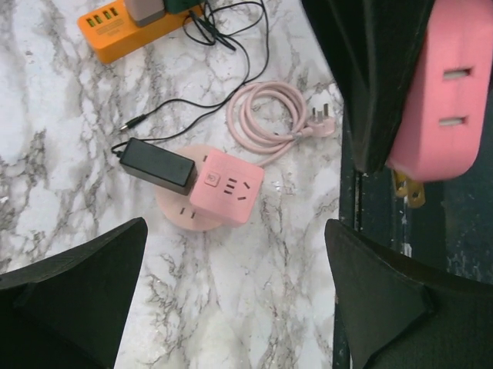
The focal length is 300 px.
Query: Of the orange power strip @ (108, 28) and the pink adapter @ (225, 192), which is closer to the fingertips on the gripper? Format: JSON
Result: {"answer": "pink adapter"}
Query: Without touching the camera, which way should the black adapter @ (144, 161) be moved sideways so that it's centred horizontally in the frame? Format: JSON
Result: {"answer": "right"}
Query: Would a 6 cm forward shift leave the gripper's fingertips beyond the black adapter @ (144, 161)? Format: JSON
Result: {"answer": false}
